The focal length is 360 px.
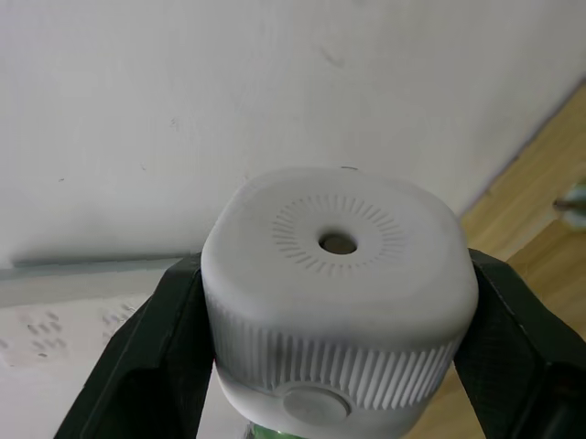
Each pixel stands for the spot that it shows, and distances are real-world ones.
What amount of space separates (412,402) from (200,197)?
0.559 feet

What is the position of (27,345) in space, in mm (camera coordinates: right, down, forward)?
(-164, 76, 218)

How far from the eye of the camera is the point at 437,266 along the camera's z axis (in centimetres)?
7.1

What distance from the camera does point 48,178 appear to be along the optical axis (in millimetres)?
176

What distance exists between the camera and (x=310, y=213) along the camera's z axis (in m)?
0.083

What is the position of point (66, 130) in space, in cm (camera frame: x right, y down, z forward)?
(-10.3, -4.2, 16.1)

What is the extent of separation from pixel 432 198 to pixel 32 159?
177 millimetres

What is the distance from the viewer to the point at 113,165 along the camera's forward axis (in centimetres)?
18.1

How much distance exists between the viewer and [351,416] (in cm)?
7.4

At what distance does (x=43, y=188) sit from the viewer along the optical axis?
0.179 meters

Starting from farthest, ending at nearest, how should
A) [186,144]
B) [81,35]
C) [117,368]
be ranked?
[186,144]
[81,35]
[117,368]

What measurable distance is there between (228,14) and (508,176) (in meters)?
0.240

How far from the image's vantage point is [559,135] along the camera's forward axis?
24.2 cm

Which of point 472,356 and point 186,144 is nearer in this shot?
point 472,356

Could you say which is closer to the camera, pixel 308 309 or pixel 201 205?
pixel 308 309

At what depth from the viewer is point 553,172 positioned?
0.805 ft

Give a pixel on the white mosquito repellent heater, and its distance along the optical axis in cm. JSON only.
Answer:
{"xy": [339, 293], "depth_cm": 6.5}

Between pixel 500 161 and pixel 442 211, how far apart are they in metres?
0.236
